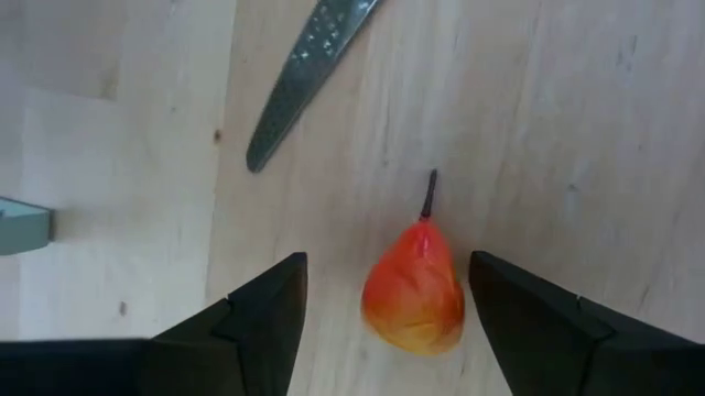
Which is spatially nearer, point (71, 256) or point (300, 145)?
point (300, 145)

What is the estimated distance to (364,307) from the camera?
3.66 inches

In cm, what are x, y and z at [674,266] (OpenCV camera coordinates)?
(8.4, 1.7, 9.3)

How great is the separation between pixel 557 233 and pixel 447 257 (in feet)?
0.11

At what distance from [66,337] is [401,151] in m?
0.16

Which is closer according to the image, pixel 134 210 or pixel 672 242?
pixel 672 242

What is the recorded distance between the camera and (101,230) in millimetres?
137

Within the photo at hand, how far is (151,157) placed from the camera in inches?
5.04

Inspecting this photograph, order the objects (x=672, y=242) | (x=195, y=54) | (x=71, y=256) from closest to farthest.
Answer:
1. (x=672, y=242)
2. (x=195, y=54)
3. (x=71, y=256)

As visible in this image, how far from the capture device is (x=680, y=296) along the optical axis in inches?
3.66

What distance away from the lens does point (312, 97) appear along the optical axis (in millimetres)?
111

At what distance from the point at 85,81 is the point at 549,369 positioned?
0.17m

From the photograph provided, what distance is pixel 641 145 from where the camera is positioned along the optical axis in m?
0.09

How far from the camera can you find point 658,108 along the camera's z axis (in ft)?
0.29

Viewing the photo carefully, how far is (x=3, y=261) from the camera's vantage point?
0.499 feet

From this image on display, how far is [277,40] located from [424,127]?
5.4 centimetres

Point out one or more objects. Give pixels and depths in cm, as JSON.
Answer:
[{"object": "small orange pear-shaped toy fruit", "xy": [415, 288], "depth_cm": 8.6}, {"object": "thin silver knife", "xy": [300, 77], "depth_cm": 11.1}]

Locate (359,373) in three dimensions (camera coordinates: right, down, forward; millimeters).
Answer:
(1, 57, 118)
